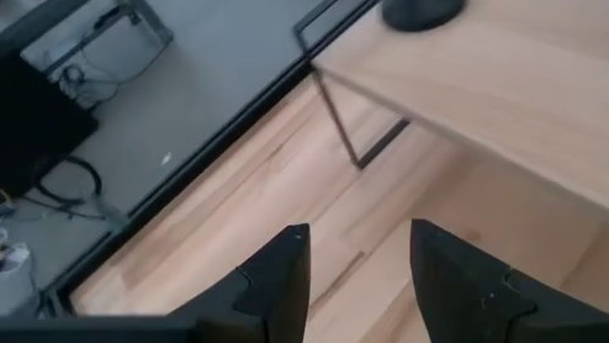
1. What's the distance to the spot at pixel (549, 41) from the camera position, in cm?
~24.6 centimetres
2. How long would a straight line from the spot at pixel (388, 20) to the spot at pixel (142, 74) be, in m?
~2.489 metres
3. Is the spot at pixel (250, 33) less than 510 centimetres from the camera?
yes
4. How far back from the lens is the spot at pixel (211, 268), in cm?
~43.1 centimetres
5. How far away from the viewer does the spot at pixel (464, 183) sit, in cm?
~37.5 centimetres
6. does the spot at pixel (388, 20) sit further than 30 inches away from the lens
no
